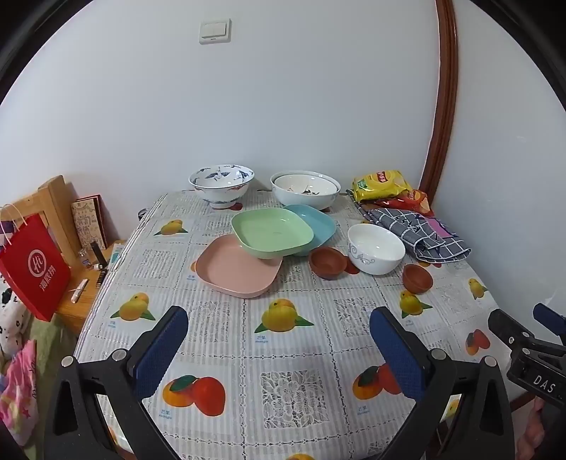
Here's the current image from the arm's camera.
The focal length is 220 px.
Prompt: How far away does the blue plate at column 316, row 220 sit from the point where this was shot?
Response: About 50 cm from the camera.

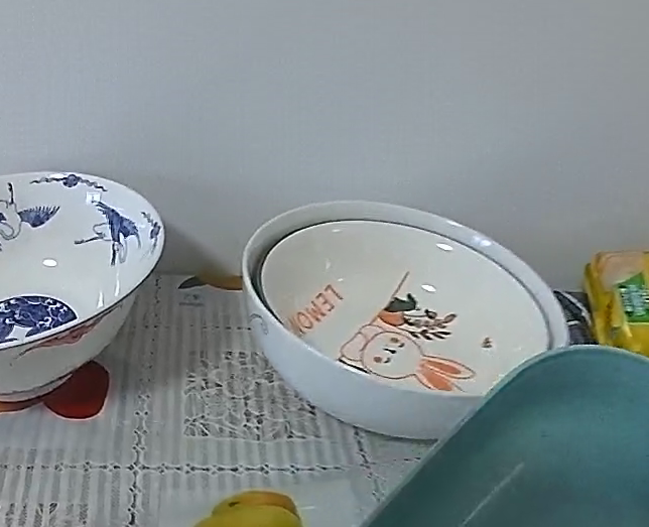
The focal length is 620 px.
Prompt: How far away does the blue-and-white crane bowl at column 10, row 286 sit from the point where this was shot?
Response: About 37 cm from the camera.

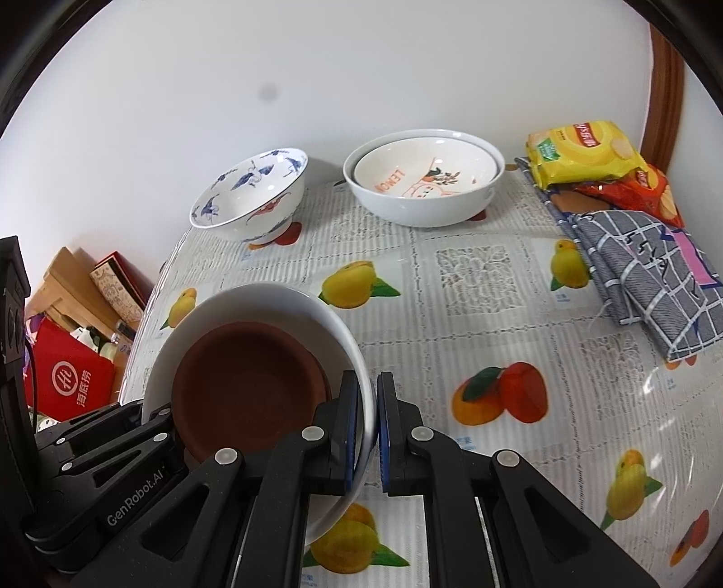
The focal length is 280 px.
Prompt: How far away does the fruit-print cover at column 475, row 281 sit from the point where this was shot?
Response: About 26 cm from the camera.

